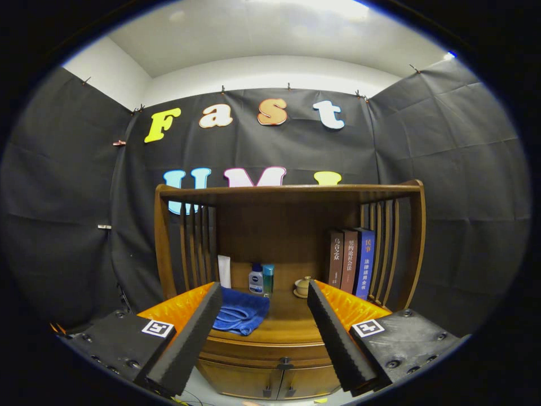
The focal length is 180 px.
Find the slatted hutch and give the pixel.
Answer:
(289,194)

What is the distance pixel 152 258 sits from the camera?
0.99 metres

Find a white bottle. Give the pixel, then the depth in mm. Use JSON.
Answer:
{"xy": [256, 279], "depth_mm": 590}

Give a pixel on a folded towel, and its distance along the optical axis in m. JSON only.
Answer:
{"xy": [241, 316], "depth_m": 0.359}

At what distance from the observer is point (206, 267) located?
21.56 inches

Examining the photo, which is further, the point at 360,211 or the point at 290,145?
the point at 290,145

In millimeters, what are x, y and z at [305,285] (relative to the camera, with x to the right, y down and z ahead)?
(115, 306, 541)

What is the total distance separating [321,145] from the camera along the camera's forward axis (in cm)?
114.0

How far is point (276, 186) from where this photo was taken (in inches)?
12.13

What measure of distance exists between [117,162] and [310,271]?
147.0 centimetres

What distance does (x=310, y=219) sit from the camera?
66.2 cm

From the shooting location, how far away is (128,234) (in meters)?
0.97

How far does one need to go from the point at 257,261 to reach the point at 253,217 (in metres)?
0.19

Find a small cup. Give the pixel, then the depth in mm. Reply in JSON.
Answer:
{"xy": [302, 286], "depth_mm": 537}

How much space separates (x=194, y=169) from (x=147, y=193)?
37.5 centimetres

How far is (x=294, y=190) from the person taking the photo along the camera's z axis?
30.6 centimetres

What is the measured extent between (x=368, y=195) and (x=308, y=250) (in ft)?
1.16

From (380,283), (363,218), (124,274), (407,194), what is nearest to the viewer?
(407,194)

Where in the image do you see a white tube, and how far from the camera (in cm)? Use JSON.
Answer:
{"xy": [224, 270], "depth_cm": 58.1}

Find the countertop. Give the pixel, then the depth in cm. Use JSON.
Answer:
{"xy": [289, 321], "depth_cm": 39.6}

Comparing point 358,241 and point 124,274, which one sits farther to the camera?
point 124,274

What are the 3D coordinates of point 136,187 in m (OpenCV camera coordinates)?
(-0.912, -0.133, 1.019)

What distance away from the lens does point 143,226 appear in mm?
1000
